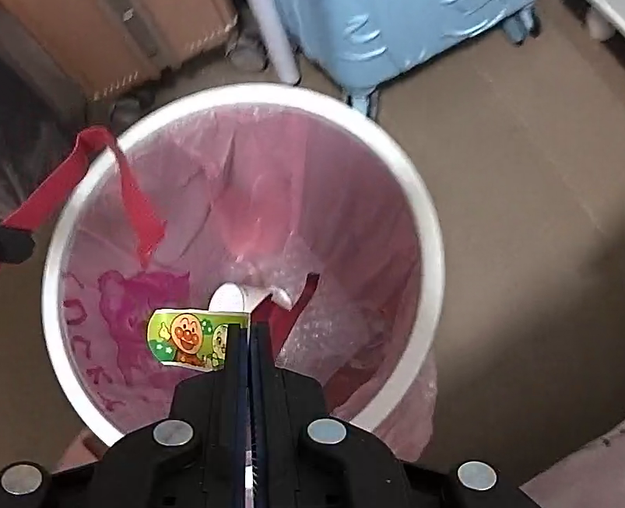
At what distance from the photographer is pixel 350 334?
42.4cm

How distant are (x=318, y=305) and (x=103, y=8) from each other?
410 mm

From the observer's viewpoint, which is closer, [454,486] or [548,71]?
[454,486]

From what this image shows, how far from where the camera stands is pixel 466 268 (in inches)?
21.41

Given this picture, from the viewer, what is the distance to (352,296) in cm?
42.2

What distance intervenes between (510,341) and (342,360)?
8.56 inches

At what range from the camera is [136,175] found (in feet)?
1.130

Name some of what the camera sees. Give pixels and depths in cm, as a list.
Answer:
- small green cartoon wrapper (191,337): 13.9 cm

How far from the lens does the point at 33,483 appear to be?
0.193 ft

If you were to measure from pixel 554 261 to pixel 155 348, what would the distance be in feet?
1.699

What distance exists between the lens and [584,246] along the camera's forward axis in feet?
1.729

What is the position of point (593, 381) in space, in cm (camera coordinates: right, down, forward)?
(33.1, 15.0, 47.7)

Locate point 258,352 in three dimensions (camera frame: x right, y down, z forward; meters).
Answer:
(-0.013, 0.023, 0.111)

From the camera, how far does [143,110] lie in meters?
0.659

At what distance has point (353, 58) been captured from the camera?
48.9 cm

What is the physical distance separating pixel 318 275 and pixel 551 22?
56.7 centimetres

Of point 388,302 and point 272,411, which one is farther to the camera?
point 388,302

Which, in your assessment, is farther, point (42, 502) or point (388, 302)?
point (388, 302)
